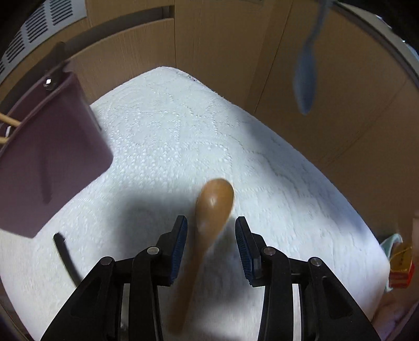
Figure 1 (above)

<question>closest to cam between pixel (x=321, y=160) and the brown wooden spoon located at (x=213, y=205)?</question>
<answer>The brown wooden spoon located at (x=213, y=205)</answer>
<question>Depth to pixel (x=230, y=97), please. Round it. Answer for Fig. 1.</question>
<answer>22 inches</answer>
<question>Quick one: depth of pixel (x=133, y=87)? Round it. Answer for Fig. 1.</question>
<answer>8 inches</answer>
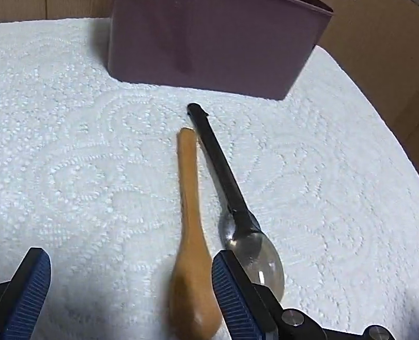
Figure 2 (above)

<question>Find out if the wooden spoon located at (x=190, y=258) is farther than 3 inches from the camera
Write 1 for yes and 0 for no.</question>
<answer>1</answer>
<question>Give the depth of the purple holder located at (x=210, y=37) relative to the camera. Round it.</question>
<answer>9 inches</answer>
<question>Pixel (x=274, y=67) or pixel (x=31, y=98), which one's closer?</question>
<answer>Pixel (x=31, y=98)</answer>
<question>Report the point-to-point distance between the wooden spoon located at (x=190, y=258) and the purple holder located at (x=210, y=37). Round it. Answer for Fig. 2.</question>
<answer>6 inches</answer>
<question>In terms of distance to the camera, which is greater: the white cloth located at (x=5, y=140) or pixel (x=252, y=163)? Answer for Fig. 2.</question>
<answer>Pixel (x=252, y=163)</answer>
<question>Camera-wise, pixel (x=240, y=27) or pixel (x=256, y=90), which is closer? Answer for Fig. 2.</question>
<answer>Pixel (x=240, y=27)</answer>
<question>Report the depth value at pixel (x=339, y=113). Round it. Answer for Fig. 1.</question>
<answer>16 inches</answer>
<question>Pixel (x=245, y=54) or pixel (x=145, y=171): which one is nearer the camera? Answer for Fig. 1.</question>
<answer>Pixel (x=145, y=171)</answer>
